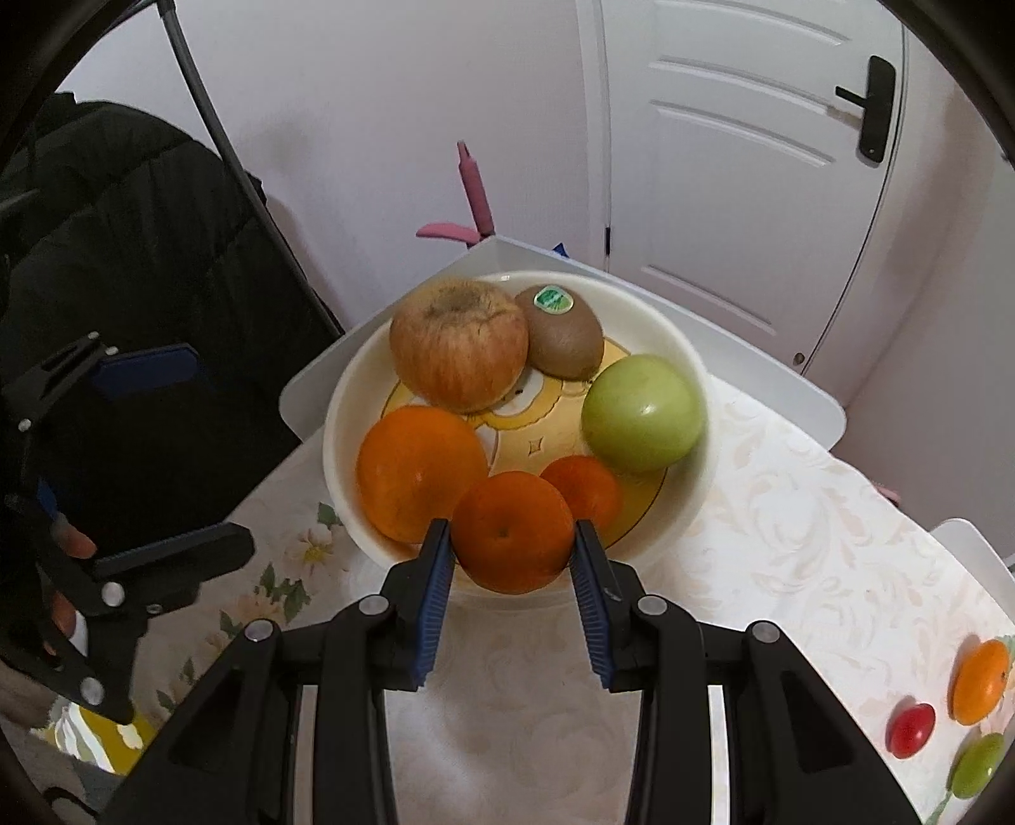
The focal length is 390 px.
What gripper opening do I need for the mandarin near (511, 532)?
3.6 centimeters
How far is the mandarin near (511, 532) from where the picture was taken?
10.4 centimeters
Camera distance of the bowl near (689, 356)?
18.8 centimeters
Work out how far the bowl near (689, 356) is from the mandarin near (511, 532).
14.4 centimeters
